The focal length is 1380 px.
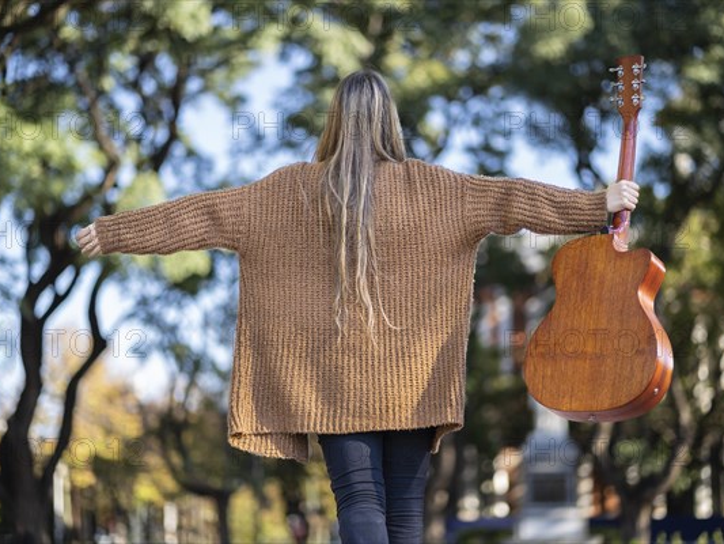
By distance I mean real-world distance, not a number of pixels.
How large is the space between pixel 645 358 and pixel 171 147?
1247 cm

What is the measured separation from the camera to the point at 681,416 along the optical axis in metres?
20.6

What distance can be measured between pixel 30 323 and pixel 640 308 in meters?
12.0

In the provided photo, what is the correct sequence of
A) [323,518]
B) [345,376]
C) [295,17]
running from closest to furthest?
[345,376]
[295,17]
[323,518]

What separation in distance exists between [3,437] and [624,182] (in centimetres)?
1265

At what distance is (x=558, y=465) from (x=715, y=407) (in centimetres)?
741

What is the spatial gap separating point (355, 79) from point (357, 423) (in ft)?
3.83

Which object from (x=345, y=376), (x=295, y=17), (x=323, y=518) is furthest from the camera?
(x=323, y=518)

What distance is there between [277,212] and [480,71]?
13717mm

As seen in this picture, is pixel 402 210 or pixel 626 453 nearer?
pixel 402 210

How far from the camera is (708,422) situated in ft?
76.5

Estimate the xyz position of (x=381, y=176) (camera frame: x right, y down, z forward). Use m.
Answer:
(0.06, -0.32, 4.68)

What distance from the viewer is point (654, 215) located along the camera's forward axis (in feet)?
60.8

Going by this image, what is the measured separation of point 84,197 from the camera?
14.8 m

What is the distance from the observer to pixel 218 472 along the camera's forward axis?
91.9 feet

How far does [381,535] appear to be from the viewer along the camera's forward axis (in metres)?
4.27

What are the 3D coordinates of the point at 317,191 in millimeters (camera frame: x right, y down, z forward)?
(-153, -275, 4704)

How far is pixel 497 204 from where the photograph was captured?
4.67 m

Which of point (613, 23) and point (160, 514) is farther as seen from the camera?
point (160, 514)

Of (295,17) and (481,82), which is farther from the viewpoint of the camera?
(481,82)

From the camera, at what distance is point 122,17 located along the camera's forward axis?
563 inches

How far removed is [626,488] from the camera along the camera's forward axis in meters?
21.7

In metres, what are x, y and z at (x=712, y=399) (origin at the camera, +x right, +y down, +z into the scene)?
(5.90, 2.14, 23.22)
